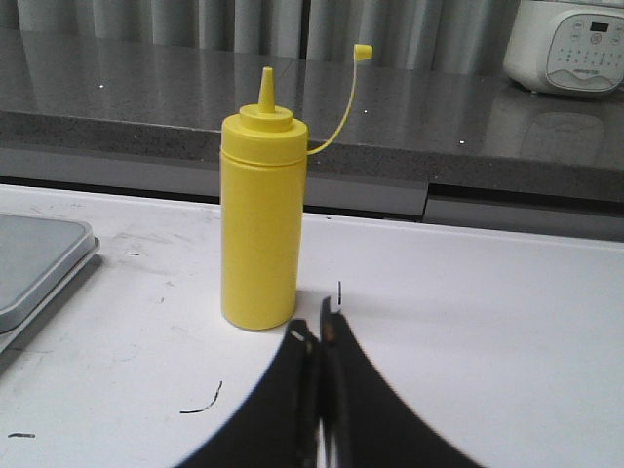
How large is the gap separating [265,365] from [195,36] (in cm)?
100.2

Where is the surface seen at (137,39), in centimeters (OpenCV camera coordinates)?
(-40.9, -43.8, 115.7)

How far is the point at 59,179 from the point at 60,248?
22.7 cm

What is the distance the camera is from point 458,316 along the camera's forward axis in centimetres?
43.7

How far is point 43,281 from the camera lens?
37.2 cm

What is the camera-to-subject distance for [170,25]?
1117 millimetres

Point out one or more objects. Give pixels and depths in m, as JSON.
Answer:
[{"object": "bottle", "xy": [261, 234], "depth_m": 0.350}, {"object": "white appliance", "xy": [570, 45], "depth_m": 0.858}]

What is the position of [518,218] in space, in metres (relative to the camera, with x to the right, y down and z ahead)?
(0.258, -0.005, 0.596)

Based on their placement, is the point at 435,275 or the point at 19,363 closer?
the point at 19,363

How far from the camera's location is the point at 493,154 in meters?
0.559

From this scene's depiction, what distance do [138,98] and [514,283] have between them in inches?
20.24

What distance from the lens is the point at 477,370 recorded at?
1.233ft

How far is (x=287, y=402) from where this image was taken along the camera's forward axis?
0.253ft

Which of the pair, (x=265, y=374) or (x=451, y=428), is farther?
(x=451, y=428)

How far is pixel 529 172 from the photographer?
55.3 centimetres

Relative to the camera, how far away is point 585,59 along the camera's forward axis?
86.6cm

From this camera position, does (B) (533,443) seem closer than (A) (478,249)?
Yes

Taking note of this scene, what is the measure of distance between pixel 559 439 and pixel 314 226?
12.81 inches
